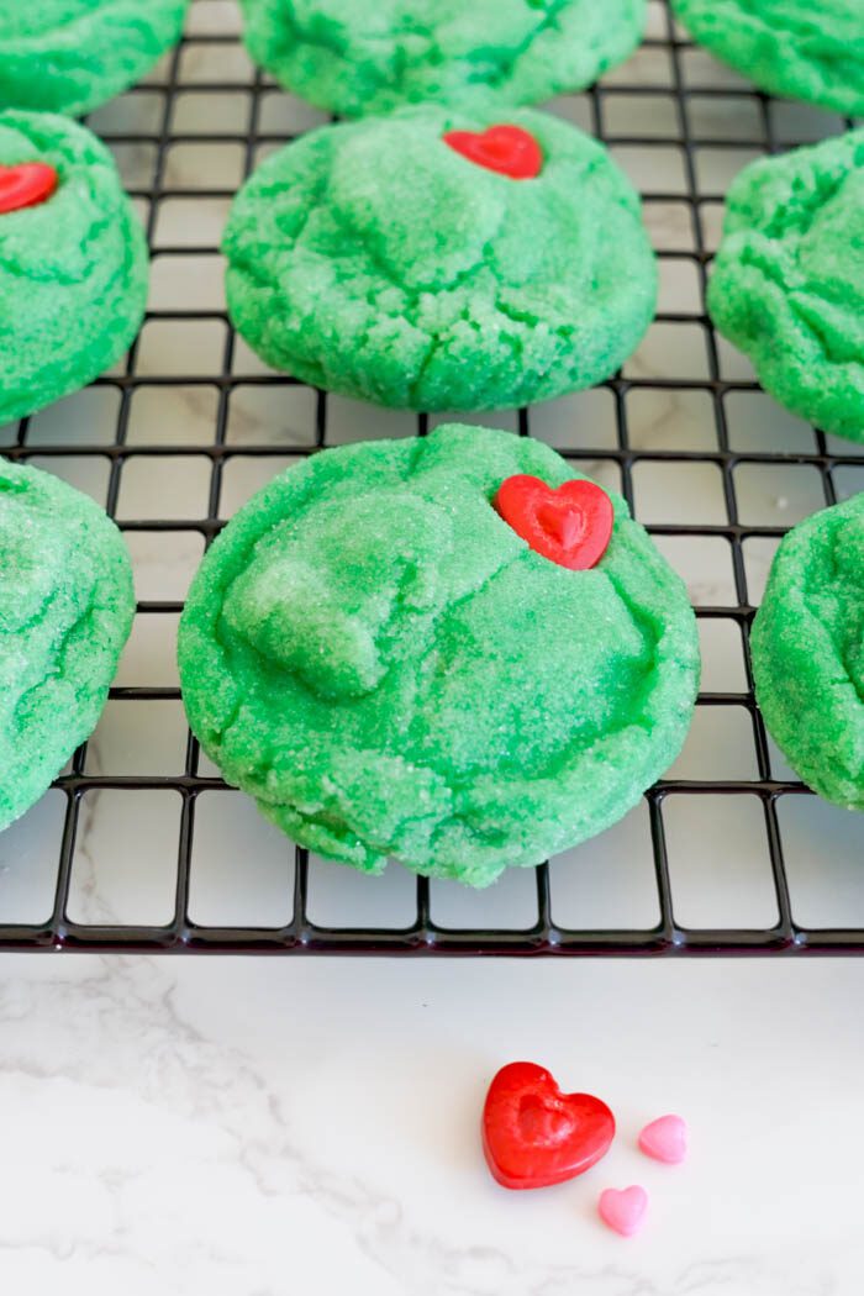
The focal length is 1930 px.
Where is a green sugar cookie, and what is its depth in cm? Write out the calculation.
Pixel: (431, 658)
Edge pixels: (186, 607), (688, 717)
Size in the image = √((688 - 186)² + (717 - 607)²) = 514 px
Actual size ≈ 6.4 cm
Depth = focal length × actual size / size in the image = 1930 × 6.4 / 514 = 24.0 cm
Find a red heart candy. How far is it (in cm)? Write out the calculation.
Pixel: (541, 1129)
Edge pixels: (483, 1107), (605, 1152)
Size in the image = √((605 - 483)² + (1152 - 1107)²) = 130 px
Actual size ≈ 1.6 cm
Depth = focal length × actual size / size in the image = 1930 × 1.6 / 130 = 23.8 cm
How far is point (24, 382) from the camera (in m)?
0.276
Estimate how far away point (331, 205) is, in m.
0.284
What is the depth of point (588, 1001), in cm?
25.3
